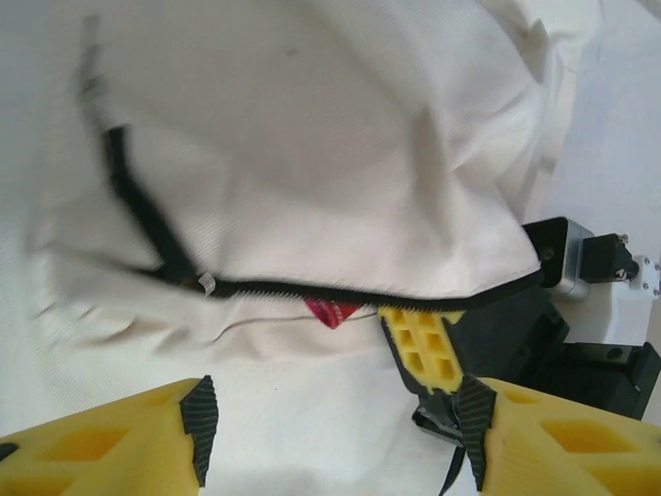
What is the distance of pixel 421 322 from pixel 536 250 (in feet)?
0.32

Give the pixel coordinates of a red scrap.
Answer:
(331, 311)

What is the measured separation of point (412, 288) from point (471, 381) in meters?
0.07

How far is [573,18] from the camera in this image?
0.38 m

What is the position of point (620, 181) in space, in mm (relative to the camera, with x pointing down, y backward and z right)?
(-75, -468, 336)

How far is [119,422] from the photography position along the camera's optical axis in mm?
72

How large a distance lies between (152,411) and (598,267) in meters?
0.21

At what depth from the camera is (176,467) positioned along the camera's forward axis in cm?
7.3

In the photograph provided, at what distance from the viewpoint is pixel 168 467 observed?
2.78 inches

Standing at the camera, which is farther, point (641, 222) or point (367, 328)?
point (641, 222)

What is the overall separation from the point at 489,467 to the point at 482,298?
0.08m

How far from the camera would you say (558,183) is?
0.40m

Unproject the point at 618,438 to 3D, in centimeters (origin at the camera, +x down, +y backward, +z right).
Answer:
(3.1, -6.4, 4.6)

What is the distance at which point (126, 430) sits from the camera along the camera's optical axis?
72 millimetres

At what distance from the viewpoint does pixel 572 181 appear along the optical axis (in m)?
0.41

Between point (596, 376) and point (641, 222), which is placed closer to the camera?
point (596, 376)

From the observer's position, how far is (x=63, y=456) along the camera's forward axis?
0.205 feet

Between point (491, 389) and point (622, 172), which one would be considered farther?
point (622, 172)
